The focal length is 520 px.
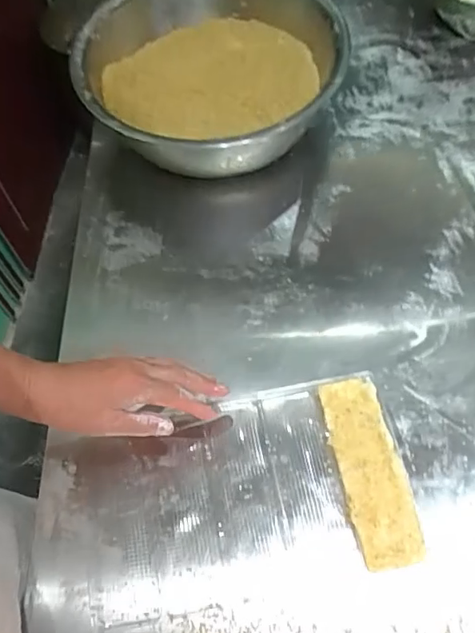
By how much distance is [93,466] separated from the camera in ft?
1.696

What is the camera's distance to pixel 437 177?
69.1 centimetres

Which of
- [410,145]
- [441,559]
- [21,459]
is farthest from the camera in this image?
[21,459]

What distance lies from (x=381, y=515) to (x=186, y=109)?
0.598 meters

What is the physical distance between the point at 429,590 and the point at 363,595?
2.34 inches

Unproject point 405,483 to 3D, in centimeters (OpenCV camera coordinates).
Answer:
(15.9, 16.0, 46.8)

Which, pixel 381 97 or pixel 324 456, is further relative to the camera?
pixel 381 97

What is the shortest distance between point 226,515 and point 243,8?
0.694 meters

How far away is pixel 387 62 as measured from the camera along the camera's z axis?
82.7 centimetres

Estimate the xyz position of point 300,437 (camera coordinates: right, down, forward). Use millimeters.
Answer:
(63, 124, 506)

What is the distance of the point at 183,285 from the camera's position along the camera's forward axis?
0.630 meters

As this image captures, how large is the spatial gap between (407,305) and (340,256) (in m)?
0.104

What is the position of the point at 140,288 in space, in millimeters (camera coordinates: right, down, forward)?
(-113, -26, 633)

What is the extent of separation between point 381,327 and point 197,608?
0.347m

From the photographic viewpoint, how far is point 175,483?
1.619ft

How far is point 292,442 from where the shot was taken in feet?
1.662

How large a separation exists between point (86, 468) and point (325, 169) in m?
0.499

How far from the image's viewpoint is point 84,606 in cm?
43.1

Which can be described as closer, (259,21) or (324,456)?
(324,456)

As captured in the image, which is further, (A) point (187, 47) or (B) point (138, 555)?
(A) point (187, 47)

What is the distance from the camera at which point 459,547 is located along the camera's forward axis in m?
0.442

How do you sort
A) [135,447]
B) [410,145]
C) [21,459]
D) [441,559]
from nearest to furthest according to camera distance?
[441,559] → [135,447] → [410,145] → [21,459]

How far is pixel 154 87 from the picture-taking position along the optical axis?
2.547ft
